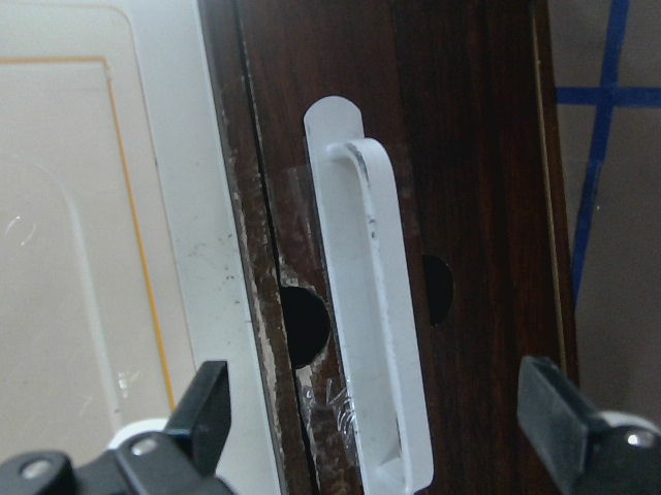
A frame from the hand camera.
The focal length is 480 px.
Measured at the fingertips, my distance to the handle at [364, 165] is 7.9 centimetres.
